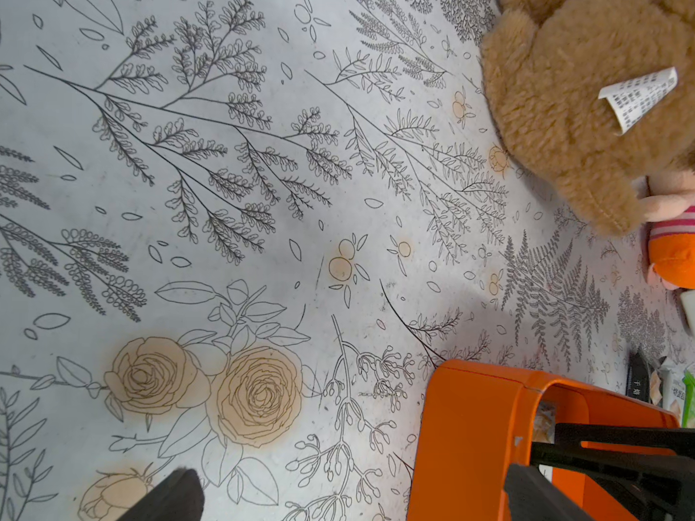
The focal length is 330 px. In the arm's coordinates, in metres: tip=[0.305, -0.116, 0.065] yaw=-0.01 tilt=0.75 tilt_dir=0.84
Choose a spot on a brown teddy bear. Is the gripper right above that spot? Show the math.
Brown teddy bear: at (690, 135)
Where the gripper would land: (278, 427)
Gap right in the image ≈ 0.186 m
Gap up in the image ≈ 0.131 m
Image right, in the arm's axes = (cos(yaw), sin(yaw)) = (cos(-0.01), sin(-0.01)) = (1.000, -0.010)
Image up, in the arm's axes = (-sin(yaw), cos(yaw)) = (0.010, 1.000)
Move = gap right * image right + gap up * image up = 0.186 * (1.000, -0.010) + 0.131 * (0.010, 1.000) = (0.187, 0.129) m
New position = tip + move = (0.305, -0.116) + (0.187, 0.129) = (0.492, 0.013) m
Distance to move = sqrt(0.187^2 + 0.129^2) = 0.227 m
Lined up (within 0.02 m)? 0.227 >= 0.02, so no
